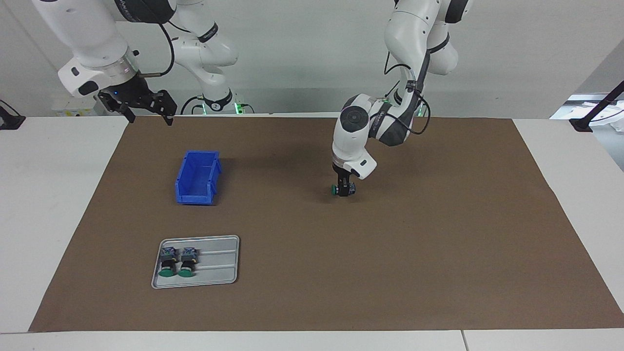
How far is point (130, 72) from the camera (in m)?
0.563
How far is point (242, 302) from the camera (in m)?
0.822
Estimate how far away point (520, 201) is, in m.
1.028
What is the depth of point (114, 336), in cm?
76.9
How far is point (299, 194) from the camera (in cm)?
102.5
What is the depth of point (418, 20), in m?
0.733
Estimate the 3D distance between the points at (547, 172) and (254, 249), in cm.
108.9
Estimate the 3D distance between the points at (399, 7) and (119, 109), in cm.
71.1
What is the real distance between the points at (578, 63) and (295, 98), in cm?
174.5
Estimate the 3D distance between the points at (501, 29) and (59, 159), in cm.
213.9
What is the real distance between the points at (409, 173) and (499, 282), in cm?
42.5
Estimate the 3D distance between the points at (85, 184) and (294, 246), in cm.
75.9
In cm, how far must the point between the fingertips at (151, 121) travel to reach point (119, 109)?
7.1
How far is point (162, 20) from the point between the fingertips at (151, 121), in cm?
26.4
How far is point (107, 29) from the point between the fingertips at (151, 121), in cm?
27.0
